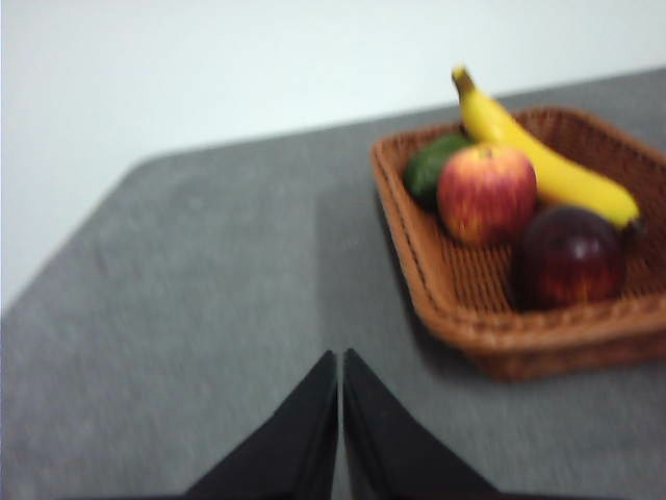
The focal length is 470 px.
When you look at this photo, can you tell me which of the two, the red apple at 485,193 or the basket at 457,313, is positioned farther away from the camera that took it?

The red apple is the more distant one.

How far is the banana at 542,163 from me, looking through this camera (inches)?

The banana at 542,163 sits about 14.3 in away.

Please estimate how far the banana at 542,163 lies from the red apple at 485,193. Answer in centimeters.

They're about 7.8 cm apart.

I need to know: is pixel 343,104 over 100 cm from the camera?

no

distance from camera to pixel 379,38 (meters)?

Maybe 0.649 m.

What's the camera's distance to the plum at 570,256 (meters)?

I'd say 0.246 m.

